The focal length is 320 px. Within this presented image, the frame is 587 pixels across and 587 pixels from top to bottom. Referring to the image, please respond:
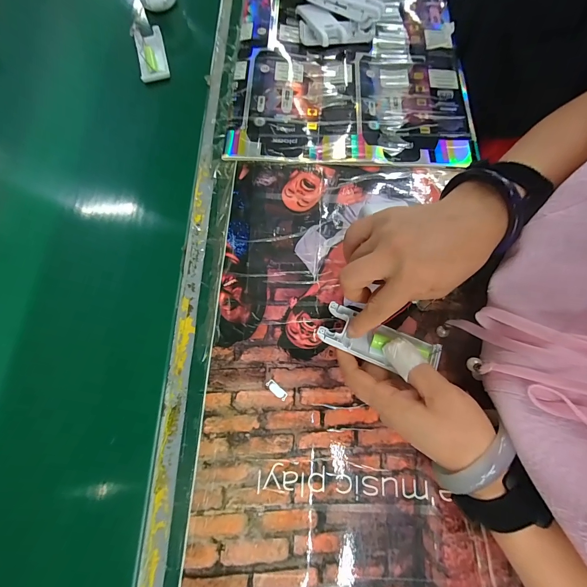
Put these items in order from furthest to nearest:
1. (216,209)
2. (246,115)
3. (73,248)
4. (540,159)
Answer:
(73,248) > (246,115) > (216,209) > (540,159)

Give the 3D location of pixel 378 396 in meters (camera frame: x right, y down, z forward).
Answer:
(0.066, 0.080, 0.245)

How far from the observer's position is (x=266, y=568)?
0.258 metres

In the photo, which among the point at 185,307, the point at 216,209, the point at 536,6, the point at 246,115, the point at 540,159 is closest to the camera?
the point at 540,159

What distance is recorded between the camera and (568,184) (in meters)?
0.214

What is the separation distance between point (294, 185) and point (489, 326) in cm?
25.6

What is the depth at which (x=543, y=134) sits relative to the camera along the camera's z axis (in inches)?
10.79

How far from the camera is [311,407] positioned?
0.301m

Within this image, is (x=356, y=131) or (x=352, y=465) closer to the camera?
(x=352, y=465)

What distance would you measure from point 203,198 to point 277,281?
5.57 inches

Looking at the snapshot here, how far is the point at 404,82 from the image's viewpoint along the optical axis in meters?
0.435

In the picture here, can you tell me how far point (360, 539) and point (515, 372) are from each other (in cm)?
18.7

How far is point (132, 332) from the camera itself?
70.3cm

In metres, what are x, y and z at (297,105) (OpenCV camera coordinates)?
(0.005, -0.250, 0.419)

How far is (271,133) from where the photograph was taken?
0.404 m

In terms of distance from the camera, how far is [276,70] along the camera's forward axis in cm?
43.9

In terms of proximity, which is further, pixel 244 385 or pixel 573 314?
pixel 244 385

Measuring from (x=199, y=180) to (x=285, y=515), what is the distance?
37.0cm

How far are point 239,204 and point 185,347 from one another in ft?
0.573

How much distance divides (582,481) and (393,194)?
11.92 inches

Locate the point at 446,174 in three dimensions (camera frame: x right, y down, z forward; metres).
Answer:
(0.185, -0.143, 0.380)

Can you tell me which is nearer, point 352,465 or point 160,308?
point 352,465

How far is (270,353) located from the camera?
0.316m
